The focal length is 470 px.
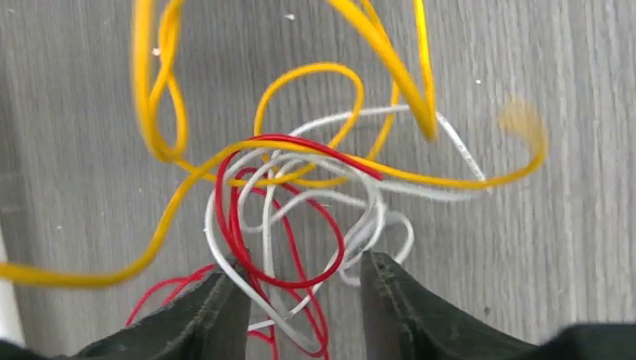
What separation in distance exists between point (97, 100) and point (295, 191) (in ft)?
0.344

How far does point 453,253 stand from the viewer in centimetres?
17.5

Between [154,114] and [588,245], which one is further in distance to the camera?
[154,114]

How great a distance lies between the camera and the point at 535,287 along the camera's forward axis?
16.7 cm

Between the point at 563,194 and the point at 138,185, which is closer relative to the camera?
the point at 563,194

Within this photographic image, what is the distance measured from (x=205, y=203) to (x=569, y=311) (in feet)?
0.487

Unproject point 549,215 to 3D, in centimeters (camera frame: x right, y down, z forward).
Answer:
(8.3, 1.3, 16.6)

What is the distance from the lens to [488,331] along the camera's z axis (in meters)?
0.082

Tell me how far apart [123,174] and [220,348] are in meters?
0.150

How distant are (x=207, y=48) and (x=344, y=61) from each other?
0.197 feet

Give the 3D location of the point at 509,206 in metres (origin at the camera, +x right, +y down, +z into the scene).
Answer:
(0.070, 0.010, 0.170)

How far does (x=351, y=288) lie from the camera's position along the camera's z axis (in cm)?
18.6

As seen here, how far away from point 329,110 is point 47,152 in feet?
0.458

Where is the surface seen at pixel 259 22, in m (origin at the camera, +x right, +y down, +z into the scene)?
(-0.024, -0.064, 0.195)

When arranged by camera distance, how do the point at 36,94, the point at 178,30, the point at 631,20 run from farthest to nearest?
the point at 36,94
the point at 178,30
the point at 631,20

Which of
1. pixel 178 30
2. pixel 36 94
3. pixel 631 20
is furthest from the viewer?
pixel 36 94

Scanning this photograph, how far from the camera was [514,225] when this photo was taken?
0.555ft

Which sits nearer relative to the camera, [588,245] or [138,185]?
[588,245]

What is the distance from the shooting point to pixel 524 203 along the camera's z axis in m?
0.168

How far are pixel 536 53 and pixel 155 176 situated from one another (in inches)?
6.35

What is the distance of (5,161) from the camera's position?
23.2cm

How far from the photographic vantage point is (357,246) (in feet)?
0.604

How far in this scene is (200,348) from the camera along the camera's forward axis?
0.073 meters
